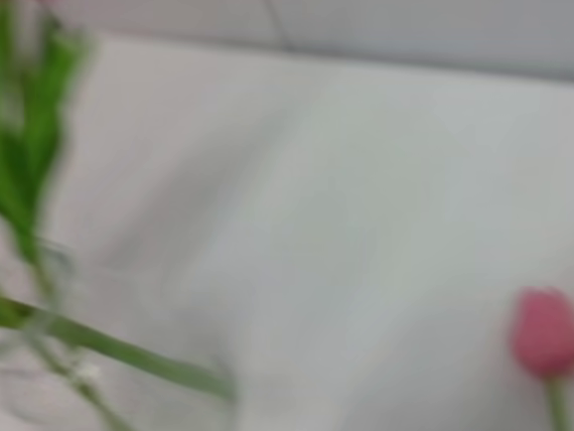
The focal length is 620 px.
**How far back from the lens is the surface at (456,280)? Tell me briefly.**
The estimated depth of the surface at (456,280) from the camera is 403 mm.

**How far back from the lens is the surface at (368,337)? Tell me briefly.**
The estimated depth of the surface at (368,337) from the camera is 403 mm.

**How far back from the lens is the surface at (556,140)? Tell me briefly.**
The estimated depth of the surface at (556,140) from the camera is 425 mm.

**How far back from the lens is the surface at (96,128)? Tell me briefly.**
The estimated depth of the surface at (96,128) from the camera is 557 mm.

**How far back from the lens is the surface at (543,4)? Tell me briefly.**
The estimated depth of the surface at (543,4) from the camera is 385 mm.

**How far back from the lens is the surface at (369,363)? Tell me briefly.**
The estimated depth of the surface at (369,363) from the camera is 396 mm.

